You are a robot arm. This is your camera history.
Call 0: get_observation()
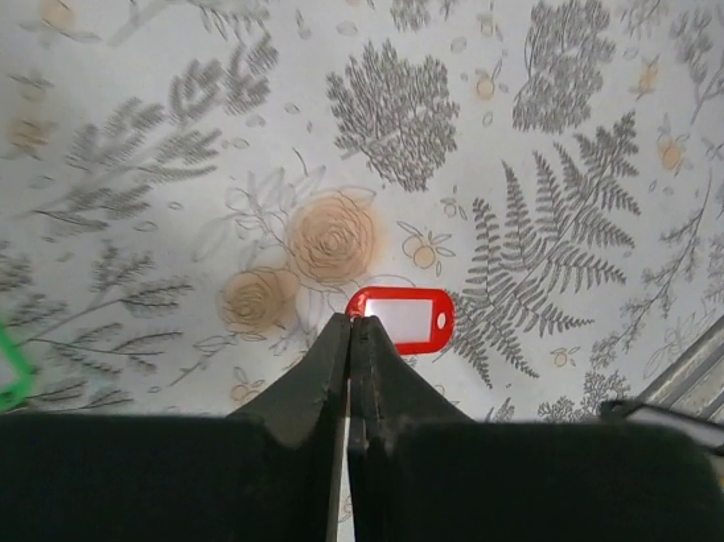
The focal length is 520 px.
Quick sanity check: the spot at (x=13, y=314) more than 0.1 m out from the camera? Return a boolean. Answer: True
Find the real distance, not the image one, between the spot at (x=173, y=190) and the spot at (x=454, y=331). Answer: 0.139 m
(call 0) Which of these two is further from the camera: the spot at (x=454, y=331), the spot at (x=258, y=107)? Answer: The spot at (x=454, y=331)
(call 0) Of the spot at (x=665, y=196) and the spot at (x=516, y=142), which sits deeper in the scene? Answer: The spot at (x=665, y=196)
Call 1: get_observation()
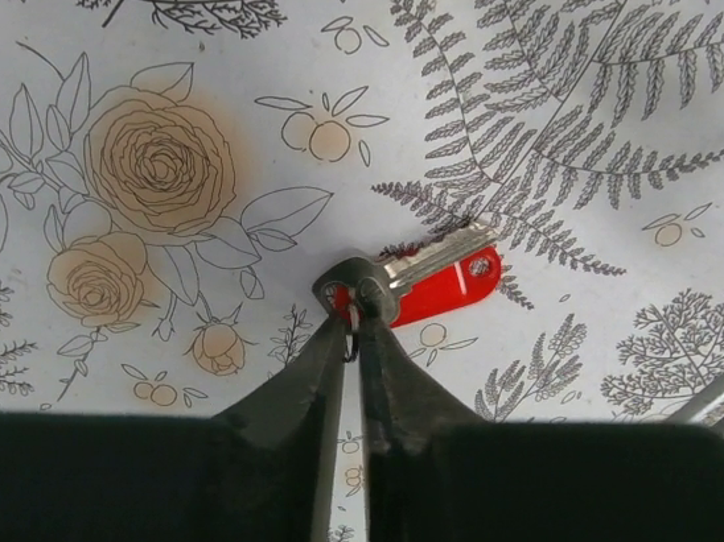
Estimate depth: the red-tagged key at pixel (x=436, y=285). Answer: 0.146 m
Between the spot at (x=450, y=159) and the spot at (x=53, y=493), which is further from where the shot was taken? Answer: The spot at (x=450, y=159)
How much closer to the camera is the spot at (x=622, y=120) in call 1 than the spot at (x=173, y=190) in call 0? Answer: 0.061 m
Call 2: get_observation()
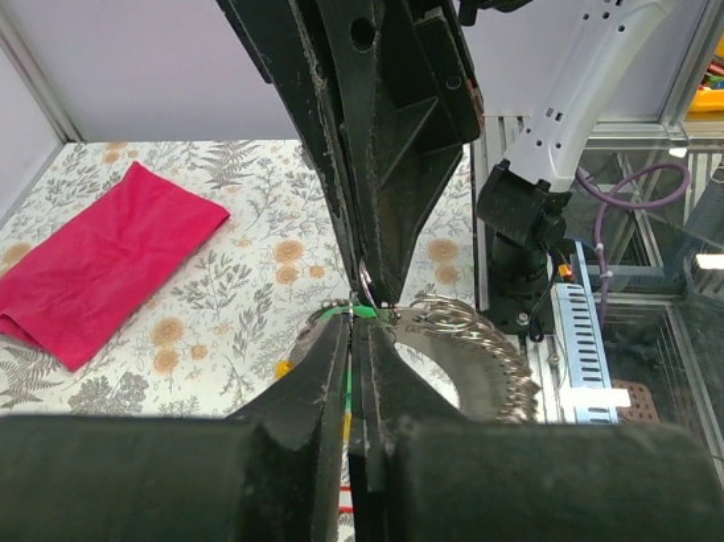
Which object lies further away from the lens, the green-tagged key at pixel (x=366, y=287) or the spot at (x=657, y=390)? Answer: The spot at (x=657, y=390)
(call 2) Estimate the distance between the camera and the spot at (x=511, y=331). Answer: 0.570 m
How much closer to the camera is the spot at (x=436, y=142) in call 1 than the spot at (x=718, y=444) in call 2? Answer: 0.350 m
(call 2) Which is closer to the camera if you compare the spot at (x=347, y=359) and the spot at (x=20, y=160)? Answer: The spot at (x=347, y=359)
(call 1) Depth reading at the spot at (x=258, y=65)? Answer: 0.121 m
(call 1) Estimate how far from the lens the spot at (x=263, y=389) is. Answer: 0.090 m
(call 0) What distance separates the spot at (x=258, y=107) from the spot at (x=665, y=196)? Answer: 0.222 m
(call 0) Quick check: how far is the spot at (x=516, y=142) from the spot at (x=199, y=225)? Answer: 0.149 m
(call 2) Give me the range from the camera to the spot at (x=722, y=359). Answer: 0.535 m
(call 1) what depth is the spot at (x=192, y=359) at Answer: 0.158 m
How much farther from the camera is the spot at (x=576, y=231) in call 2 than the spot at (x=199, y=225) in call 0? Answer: 0.470 m
